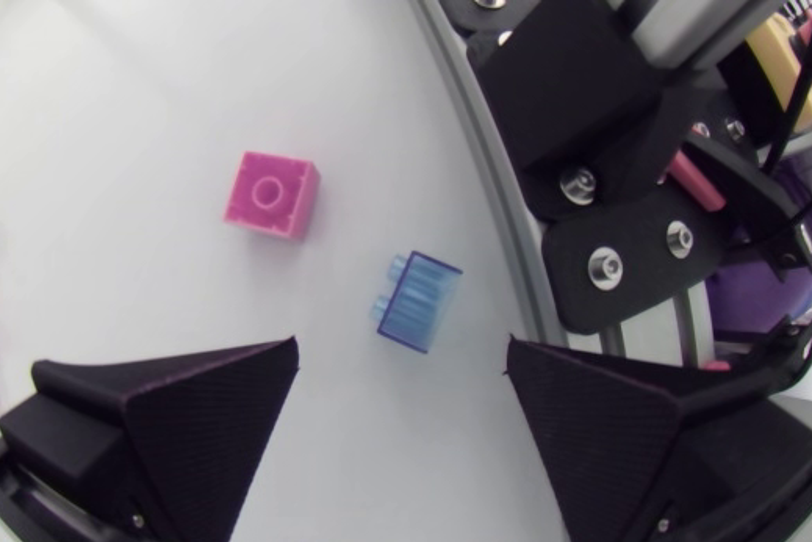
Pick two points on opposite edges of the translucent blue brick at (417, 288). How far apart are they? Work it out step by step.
Actual size ≈ 3.1 cm
Edges: (395, 340), (431, 258)
Apparent size = √((431 − 395)² + (340 − 258)²) = 90 px
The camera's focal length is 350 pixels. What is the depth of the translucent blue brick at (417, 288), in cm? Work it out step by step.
Distance = focal length × actual size / apparent size = 350 × 3.1 / 90 = 12.1 cm
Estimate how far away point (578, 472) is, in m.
0.061
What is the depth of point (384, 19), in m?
0.169
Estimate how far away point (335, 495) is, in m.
0.139
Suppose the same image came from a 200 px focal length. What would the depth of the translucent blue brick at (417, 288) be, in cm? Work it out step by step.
Distance = focal length × actual size / apparent size = 200 × 3.1 / 90 = 6.9 cm
